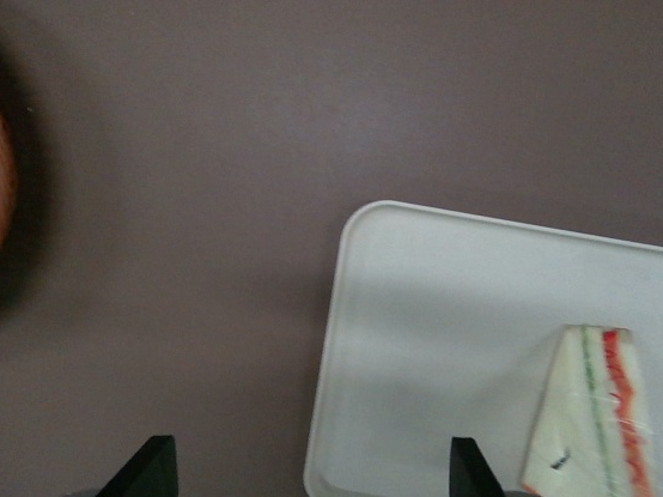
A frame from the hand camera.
the tray near (x=444, y=337) left/right from fingers: right: 8.7 cm
the tray near (x=444, y=337) depth: 36.7 cm
